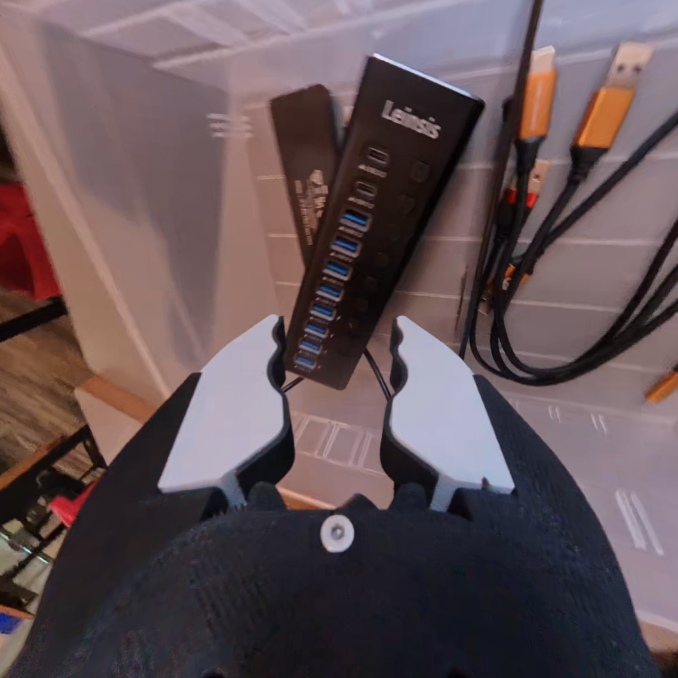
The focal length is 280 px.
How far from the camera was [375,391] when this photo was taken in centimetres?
23.2

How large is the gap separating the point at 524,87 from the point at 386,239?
75 millimetres

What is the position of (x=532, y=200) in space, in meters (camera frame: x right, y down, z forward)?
(0.089, -0.064, 0.131)

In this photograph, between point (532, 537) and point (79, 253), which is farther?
point (79, 253)

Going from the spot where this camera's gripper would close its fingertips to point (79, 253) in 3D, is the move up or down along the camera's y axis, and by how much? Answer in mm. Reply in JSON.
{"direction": "up", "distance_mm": 75}

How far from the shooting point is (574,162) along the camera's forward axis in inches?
4.71

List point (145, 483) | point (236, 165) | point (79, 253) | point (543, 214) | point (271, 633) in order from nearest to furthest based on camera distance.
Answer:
1. point (271, 633)
2. point (145, 483)
3. point (543, 214)
4. point (236, 165)
5. point (79, 253)

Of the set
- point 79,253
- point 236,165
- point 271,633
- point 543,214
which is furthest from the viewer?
point 79,253

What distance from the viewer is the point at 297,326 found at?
0.580ft

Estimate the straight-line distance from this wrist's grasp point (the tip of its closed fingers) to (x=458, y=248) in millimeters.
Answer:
80

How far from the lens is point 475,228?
0.492 ft

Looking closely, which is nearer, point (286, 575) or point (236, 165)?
point (286, 575)

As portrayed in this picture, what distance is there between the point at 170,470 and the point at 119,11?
129 millimetres

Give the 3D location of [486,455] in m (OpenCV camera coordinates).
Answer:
(0.035, 0.028, 0.067)

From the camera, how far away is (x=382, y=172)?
0.126 meters

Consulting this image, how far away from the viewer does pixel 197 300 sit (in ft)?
0.839

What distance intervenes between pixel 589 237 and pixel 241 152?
0.195m

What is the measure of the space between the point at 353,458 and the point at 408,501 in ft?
0.425

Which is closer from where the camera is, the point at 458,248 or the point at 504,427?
the point at 504,427

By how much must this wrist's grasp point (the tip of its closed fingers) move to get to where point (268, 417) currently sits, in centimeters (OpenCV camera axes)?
(-1.9, 3.0, -6.8)

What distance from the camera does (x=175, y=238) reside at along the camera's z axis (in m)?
0.153

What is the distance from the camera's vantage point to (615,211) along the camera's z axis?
0.128 m

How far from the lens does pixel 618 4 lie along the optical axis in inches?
3.97

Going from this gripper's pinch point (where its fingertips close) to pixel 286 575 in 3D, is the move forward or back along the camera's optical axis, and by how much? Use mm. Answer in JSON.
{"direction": "back", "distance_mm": 99}

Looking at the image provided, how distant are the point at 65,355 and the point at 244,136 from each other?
2.866 m

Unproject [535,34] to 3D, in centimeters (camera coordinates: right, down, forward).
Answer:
(7.3, -11.3, 10.5)

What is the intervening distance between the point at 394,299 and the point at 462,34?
0.403ft
